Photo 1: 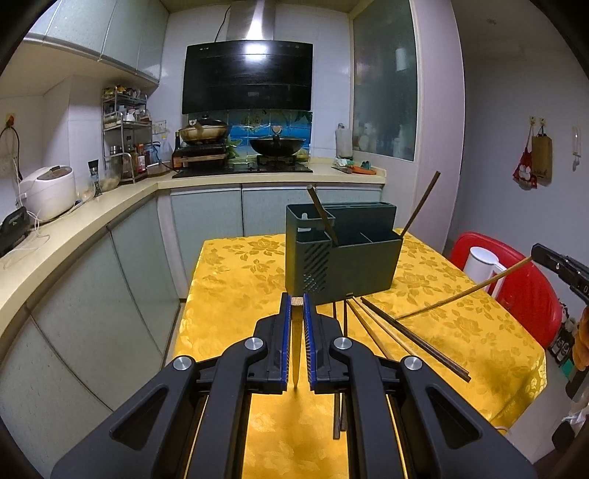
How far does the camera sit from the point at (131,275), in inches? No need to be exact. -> 28 inches
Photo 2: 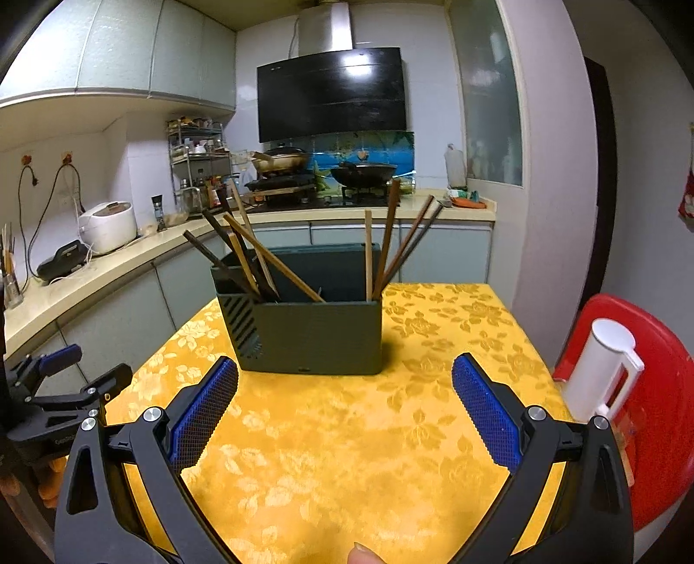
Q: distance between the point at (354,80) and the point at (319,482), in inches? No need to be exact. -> 62 inches
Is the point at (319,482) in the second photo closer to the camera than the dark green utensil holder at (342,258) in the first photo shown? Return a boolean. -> true
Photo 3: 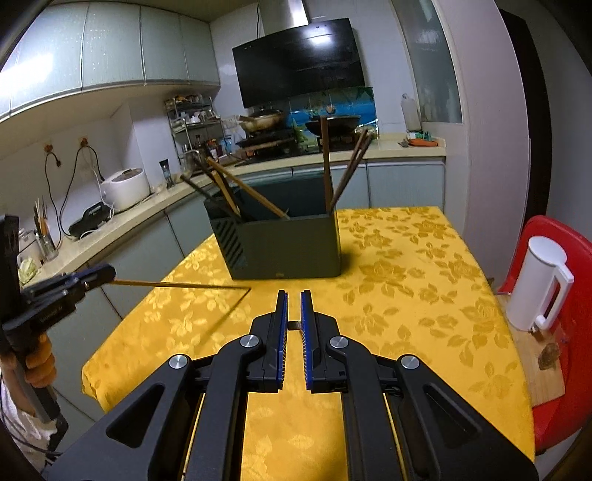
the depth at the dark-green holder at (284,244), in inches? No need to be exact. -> 14 inches
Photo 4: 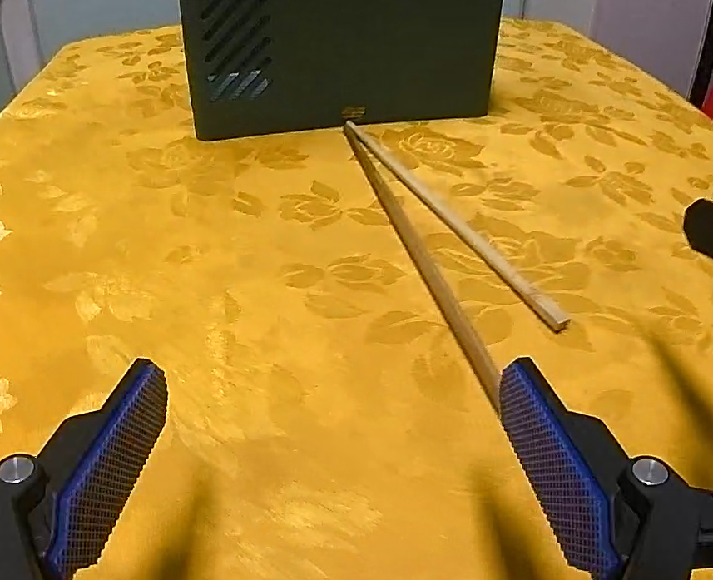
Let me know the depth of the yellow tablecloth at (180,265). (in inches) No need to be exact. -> 9 inches
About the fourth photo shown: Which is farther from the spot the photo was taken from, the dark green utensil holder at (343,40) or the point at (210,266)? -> the dark green utensil holder at (343,40)
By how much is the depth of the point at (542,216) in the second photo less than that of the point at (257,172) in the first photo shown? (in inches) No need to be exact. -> 18 inches
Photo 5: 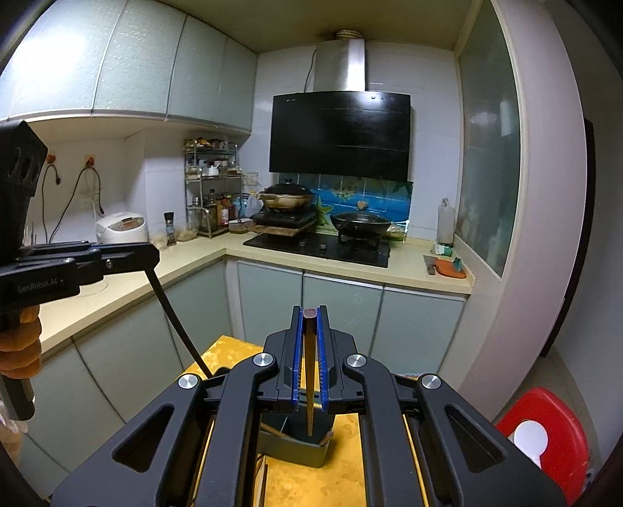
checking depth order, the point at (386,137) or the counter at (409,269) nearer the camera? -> the counter at (409,269)
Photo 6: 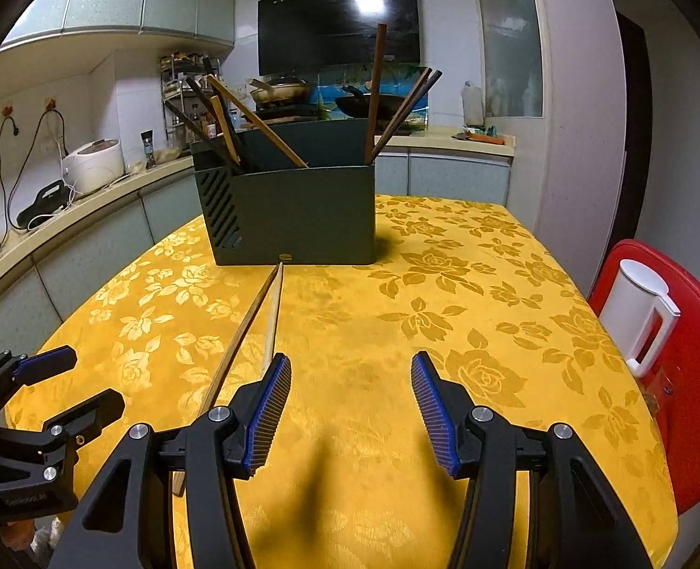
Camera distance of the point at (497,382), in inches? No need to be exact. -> 7 inches
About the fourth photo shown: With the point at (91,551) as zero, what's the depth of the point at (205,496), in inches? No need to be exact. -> 3 inches
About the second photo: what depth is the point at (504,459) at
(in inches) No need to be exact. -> 2 inches
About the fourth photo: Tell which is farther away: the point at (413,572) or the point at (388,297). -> the point at (388,297)
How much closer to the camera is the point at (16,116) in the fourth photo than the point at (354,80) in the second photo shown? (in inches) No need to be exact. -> 31 inches
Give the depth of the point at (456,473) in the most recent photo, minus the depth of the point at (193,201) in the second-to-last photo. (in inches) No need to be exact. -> -51 inches
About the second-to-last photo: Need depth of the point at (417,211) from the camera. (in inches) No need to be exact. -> 53 inches
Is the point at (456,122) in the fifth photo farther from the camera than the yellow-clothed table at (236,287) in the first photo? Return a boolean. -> true
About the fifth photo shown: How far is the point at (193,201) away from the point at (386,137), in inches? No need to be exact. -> 48 inches
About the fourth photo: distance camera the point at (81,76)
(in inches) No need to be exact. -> 16 inches
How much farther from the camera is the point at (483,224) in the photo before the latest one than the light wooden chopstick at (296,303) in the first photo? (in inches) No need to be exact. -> 28 inches
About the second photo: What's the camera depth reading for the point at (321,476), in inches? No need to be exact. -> 8 inches
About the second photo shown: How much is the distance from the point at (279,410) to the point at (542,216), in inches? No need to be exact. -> 33 inches
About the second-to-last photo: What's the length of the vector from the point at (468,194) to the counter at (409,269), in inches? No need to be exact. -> 22 inches
